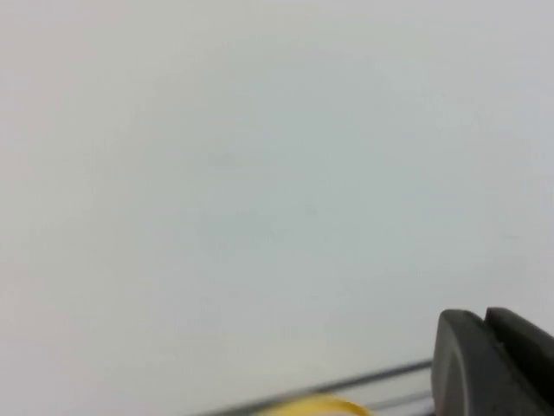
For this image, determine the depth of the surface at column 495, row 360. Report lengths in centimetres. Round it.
9 cm
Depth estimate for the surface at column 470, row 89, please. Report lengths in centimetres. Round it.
43 cm
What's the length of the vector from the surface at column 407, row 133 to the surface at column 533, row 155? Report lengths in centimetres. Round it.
12 cm
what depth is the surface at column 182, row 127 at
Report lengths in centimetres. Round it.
38 cm
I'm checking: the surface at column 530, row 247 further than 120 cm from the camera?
no
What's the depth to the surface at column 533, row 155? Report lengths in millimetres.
457 mm
